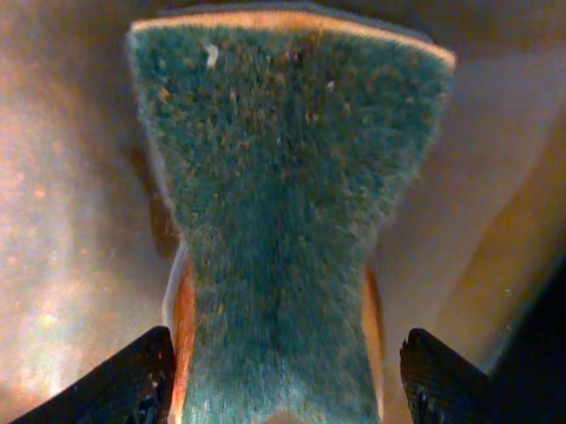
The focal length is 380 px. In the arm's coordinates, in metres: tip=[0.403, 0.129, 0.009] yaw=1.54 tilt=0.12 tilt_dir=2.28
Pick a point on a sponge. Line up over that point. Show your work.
Sponge: pixel (234, 99)
Going straight down, the gripper lands at: (284, 347)
Offset right in the picture ≈ -0.010 m
Offset up in the picture ≈ 0.060 m
Picture right, in the arm's axes = (cos(yaw), sin(yaw)) = (cos(1.54), sin(1.54)) = (0.031, 1.000)
Picture up, in the arm's axes = (-sin(yaw), cos(yaw)) = (-1.000, 0.031)
Move = offset right × picture right + offset up × picture up = -0.010 × (0.031, 1.000) + 0.060 × (-1.000, 0.031) = (-0.060, -0.008) m
New position = tip + move = (0.403, 0.129) + (-0.060, -0.008) = (0.343, 0.121) m
Length of the move = √((-0.060)² + (-0.008)²) = 0.061 m
Lined up already (within 0.02 m)? 0.061 ≥ 0.02, so no
